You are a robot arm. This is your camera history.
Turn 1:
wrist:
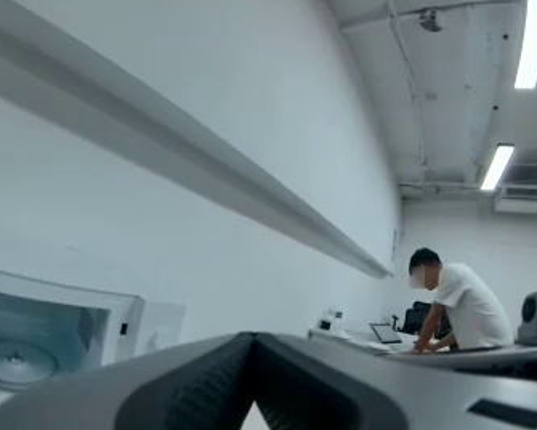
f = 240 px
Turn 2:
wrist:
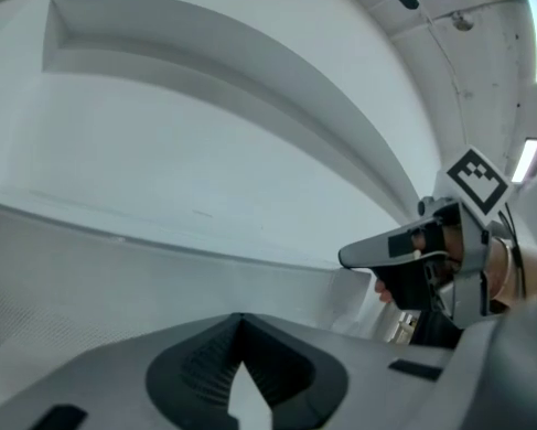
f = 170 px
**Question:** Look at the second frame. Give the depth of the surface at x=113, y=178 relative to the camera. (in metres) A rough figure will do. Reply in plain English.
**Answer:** Seen from the camera, the surface at x=113, y=178 lies at a depth of 0.3 meters.

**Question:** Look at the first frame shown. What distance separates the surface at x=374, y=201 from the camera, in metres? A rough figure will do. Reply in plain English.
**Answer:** The z-distance from the camera to the surface at x=374, y=201 is 2.3 meters.

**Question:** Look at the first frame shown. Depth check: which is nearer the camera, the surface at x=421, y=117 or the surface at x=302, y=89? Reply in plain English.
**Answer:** Comparing how far the surface at x=421, y=117 and the surface at x=302, y=89 are from the camera, the nearer is the surface at x=302, y=89.

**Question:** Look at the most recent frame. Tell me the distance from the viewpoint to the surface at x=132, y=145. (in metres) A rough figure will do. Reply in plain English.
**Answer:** The camera sees the surface at x=132, y=145 at a depth of 0.3 meters.

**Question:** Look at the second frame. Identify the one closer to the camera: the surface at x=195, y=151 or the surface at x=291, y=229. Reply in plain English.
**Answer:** Between the surface at x=291, y=229 and the surface at x=195, y=151, the nearer to the camera turns out to be the surface at x=195, y=151.

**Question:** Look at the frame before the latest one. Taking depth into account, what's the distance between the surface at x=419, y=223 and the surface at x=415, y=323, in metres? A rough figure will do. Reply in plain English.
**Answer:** The vector from the surface at x=419, y=223 to the surface at x=415, y=323 has a length of 1.7 meters.

